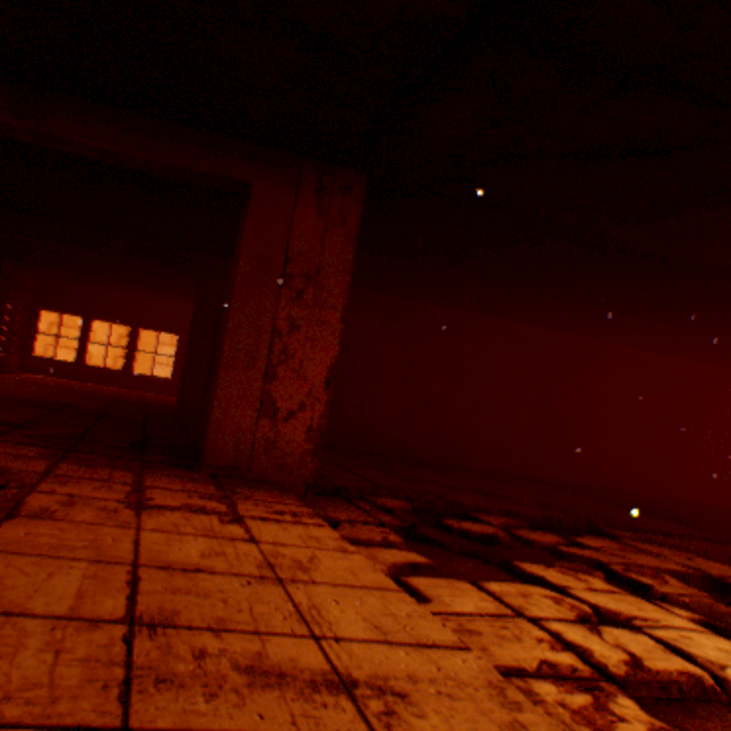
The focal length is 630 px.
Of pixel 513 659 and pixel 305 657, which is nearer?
pixel 305 657

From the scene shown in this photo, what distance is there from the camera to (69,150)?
4803mm

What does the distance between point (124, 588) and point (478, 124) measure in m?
3.56

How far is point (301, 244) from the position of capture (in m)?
5.14

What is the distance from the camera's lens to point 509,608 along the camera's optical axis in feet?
9.99

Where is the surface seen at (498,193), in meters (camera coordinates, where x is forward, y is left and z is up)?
(5.46, -1.09, 1.45)

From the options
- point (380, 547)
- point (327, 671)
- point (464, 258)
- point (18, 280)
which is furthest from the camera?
point (18, 280)

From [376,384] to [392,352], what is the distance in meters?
0.60

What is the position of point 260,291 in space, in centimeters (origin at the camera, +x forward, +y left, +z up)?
(502, 87, 60)

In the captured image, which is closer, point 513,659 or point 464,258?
point 513,659

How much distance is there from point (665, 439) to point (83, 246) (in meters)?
11.0

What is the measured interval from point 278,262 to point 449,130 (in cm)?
164

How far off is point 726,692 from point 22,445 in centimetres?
450

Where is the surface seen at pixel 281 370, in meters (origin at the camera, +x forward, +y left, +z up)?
(5.08, 0.70, -0.04)

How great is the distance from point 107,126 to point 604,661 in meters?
4.64

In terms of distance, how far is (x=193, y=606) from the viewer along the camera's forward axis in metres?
1.98

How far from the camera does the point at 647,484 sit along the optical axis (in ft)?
41.1

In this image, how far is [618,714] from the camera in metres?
2.07

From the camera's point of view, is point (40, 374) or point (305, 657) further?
point (40, 374)

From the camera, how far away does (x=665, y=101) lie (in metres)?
3.68

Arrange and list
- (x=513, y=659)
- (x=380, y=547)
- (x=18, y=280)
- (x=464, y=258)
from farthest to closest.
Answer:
(x=18, y=280) → (x=464, y=258) → (x=380, y=547) → (x=513, y=659)

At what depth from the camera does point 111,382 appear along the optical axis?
18.5m

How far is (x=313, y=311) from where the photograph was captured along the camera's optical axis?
5172 millimetres
